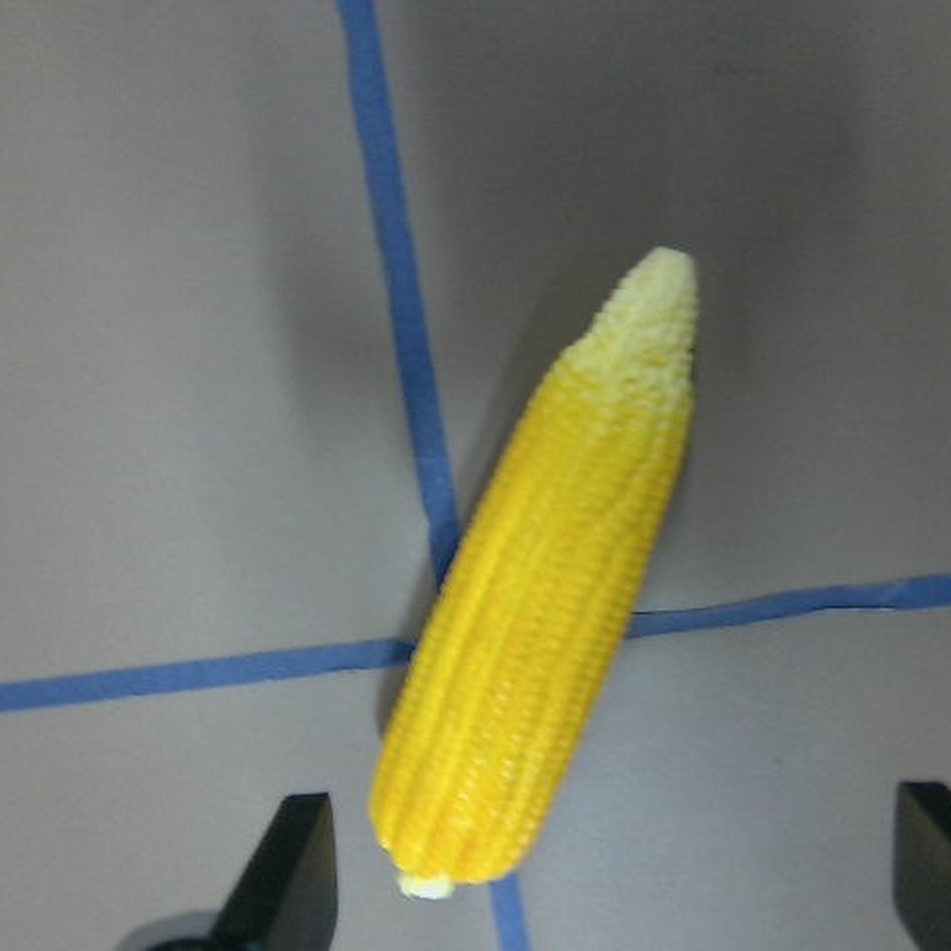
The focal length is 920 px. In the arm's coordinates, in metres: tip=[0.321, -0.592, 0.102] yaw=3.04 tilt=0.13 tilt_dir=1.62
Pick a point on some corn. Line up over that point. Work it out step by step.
Corn: pixel (541, 595)
Going straight down, the gripper lands at: (579, 624)
Offset right in the image ≈ -0.010 m
Offset up in the image ≈ 0.008 m
Image right, in the arm's axes = (cos(yaw), sin(yaw)) = (cos(3.04), sin(3.04)) = (-0.995, 0.101)
Image up, in the arm's axes = (-sin(yaw), cos(yaw)) = (-0.101, -0.995)
Move = offset right × image right + offset up × image up = -0.010 × (-0.995, 0.101) + 0.008 × (-0.101, -0.995) = (0.009, -0.009) m
Goal = tip + move = (0.321, -0.592) + (0.009, -0.009) = (0.330, -0.601) m
Length of the move = √(0.009² + (-0.009)²) = 0.013 m
Lined up already (within 0.02 m)? 0.013 < 0.02, so yes
